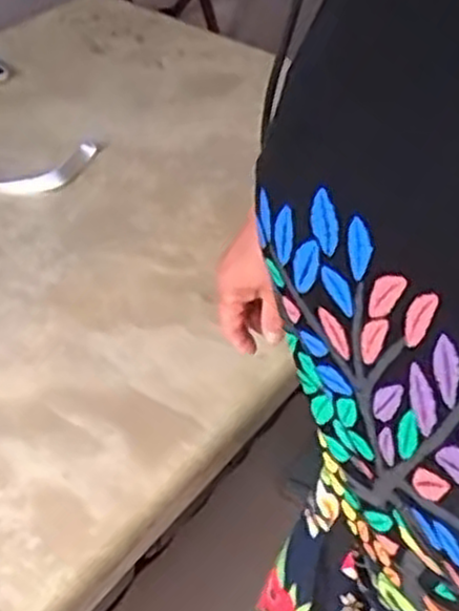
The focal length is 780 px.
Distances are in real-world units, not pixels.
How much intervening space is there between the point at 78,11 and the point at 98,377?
3.385ft

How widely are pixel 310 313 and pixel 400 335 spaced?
0.039m

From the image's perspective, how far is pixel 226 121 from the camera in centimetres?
133.5

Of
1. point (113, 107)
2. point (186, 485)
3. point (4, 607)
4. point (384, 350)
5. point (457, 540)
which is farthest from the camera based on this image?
point (113, 107)

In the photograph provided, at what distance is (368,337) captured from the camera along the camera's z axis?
0.242m

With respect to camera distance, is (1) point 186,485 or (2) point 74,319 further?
(2) point 74,319

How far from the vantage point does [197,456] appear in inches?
31.18

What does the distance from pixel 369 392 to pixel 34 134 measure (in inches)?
43.69

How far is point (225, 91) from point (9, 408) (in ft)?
2.586

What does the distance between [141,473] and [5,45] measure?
3.366 feet

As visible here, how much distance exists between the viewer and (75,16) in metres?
1.617

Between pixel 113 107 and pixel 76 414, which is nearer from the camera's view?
pixel 76 414

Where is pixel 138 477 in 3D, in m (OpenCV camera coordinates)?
(-0.090, 0.171, 0.757)

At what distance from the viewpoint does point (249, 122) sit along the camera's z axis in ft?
4.418

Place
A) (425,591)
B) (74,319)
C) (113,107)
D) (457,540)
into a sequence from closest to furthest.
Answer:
1. (457,540)
2. (425,591)
3. (74,319)
4. (113,107)

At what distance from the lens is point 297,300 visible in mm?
267

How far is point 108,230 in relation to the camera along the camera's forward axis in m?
1.083

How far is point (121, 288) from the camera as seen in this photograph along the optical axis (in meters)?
0.974

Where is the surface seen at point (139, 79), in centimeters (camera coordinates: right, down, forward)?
(-16.4, -39.4, 144.2)

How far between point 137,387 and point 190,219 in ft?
1.128

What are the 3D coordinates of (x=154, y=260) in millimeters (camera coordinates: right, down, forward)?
(-98, -56, 1029)

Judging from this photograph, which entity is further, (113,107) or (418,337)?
(113,107)

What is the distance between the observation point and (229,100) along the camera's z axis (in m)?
1.383
